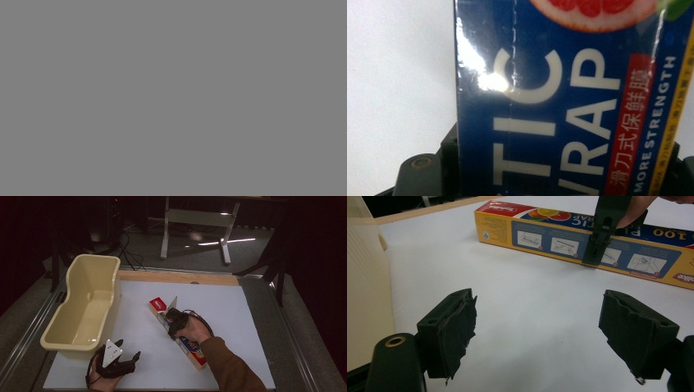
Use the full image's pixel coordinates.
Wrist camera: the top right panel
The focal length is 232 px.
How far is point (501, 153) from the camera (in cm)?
6.6
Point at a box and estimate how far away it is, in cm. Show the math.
Pixel: (554, 105)
Opposite edges: (457, 110), (680, 110)
Apparent span = 680 - 457 = 223 px
Actual span ~ 5.7 cm
Distance from the camera = focal length * actual span / apparent span = 232 * 5.7 / 223 = 5.9 cm
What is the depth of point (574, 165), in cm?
6.5
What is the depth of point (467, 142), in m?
0.065
